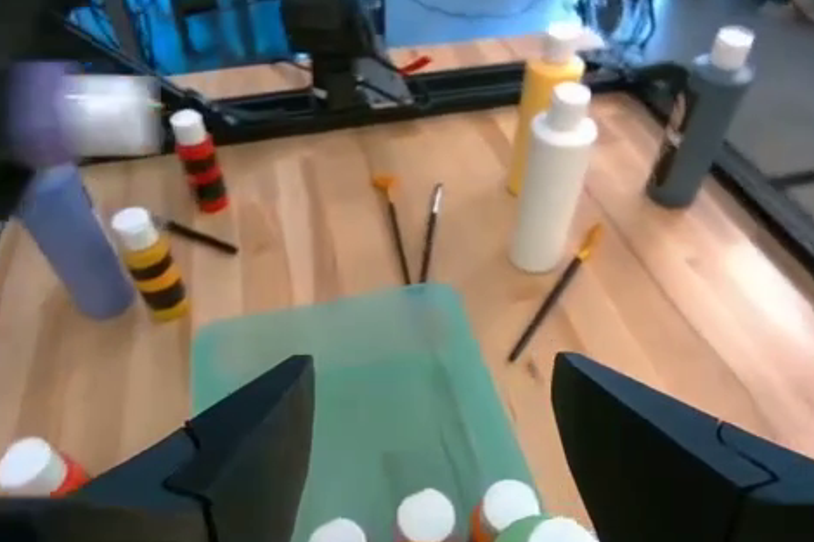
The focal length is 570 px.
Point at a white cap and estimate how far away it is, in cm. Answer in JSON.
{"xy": [28, 473], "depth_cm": 27.9}
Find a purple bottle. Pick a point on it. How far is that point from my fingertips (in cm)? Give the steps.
Where the fingertips would meet: pixel (448, 382), depth ~ 10.9 cm
Purple bottle: pixel (56, 213), depth ~ 39.2 cm
Forward = object depth - fingertip depth = 39.2 - 10.9 = 28.3 cm
Right of the fingertips ~ -24.7 cm
Down from the fingertips ~ -6.9 cm
Straight-line distance = sqrt(forward**2 + right**2 + down**2) = sqrt(28.3**2 + (-24.7)**2 + (-6.9)**2) = 38.2 cm
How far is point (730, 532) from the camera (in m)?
0.06
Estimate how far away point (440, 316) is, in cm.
42.2
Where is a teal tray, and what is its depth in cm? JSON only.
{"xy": [414, 430], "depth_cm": 40.1}
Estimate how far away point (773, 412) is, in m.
0.41
